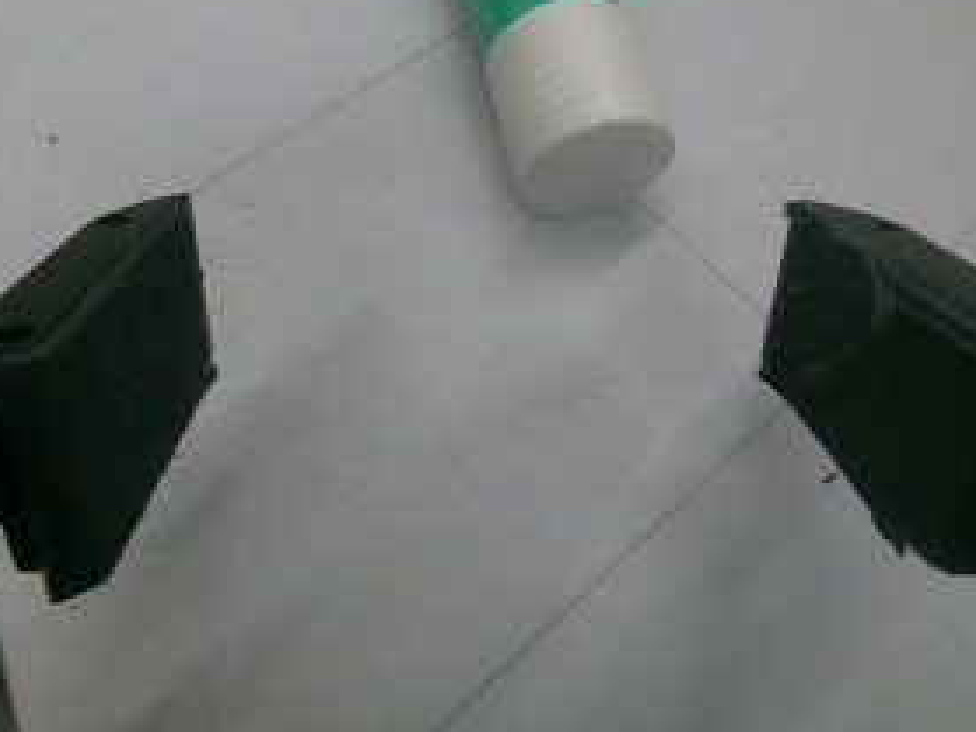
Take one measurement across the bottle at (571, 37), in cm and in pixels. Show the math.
Physical size ≈ 2.3 cm
Edge pixels: (485, 63), (623, 23)
Size in pixels = √((623 − 485)² + (63 − 23)²) = 144 px
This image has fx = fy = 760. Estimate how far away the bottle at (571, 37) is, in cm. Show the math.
Depth = focal length × physical size ÷ size in pixels = 760 × 2.3 ÷ 144 = 12.1 cm
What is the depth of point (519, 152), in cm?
11.9
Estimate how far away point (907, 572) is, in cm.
10.6
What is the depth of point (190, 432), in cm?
11.5
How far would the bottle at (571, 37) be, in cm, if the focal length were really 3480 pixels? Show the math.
Depth = focal length × physical size ÷ size in pixels = 3480 × 2.3 ÷ 144 = 55.6 cm
